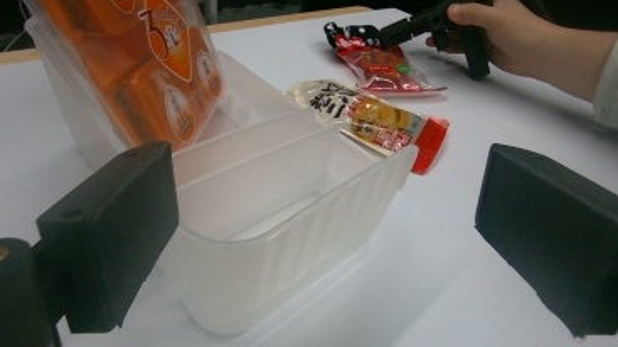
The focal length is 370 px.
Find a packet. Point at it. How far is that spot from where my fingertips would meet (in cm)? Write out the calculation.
Where the fingertips would meet: at (335, 178), depth ≈ 11.2 cm
Packet: at (383, 125), depth ≈ 34.6 cm
Ahead = object depth - fingertip depth = 34.6 - 11.2 = 23.4 cm
Right of the fingertips ≈ 6.6 cm
Down from the fingertips ≈ -4.6 cm
Total distance = sqrt(ahead^2 + right^2 + down^2) = sqrt(23.4^2 + 6.6^2 + (-4.6)^2) = 24.7 cm
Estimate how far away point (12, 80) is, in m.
0.341
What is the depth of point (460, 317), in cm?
21.8
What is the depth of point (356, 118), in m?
0.349
